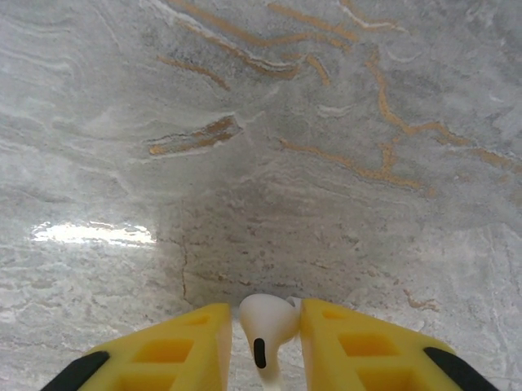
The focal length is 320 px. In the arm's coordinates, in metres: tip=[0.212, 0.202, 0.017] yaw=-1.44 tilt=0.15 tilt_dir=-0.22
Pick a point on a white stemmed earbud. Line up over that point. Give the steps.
White stemmed earbud: pixel (267, 324)
Spot straight below the gripper: (265, 316)
Error right in the picture ≈ 0.001 m
Error up in the picture ≈ 0.000 m
Picture right, in the arm's axes = (cos(yaw), sin(yaw)) = (cos(-1.44), sin(-1.44)) = (0.130, -0.991)
Picture up, in the arm's axes = (-sin(yaw), cos(yaw)) = (0.991, 0.130)
Move = error right × picture right + error up × picture up = 0.001 × (0.130, -0.991) + 0.000 × (0.991, 0.130) = (0.000, -0.001) m
New position = tip + move = (0.212, 0.202) + (0.000, -0.001) = (0.212, 0.201) m
Length of the move = √(0.000² + (-0.001)²) = 0.001 m
Lined up before the move (within 0.02 m)? 0.001 < 0.02, so yes
